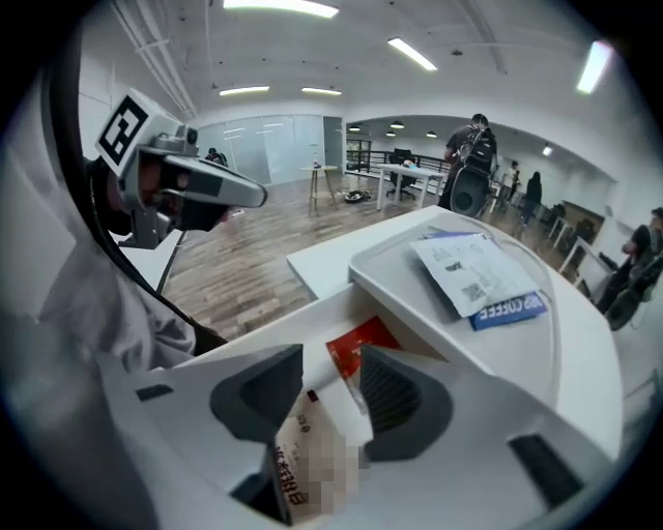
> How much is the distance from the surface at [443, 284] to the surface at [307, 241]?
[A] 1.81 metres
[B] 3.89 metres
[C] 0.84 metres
[A]
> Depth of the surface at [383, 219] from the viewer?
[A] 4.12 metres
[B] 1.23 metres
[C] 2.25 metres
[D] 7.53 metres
[C]
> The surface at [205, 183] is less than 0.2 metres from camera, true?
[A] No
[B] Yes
[B]
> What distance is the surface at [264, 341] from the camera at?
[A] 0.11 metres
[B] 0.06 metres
[A]
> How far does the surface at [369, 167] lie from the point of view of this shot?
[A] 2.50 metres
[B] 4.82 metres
[B]
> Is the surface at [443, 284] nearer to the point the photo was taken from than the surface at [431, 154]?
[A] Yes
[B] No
[A]
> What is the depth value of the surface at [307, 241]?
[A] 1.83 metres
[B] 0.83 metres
[A]
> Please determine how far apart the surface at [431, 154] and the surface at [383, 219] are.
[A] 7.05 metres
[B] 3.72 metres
[B]
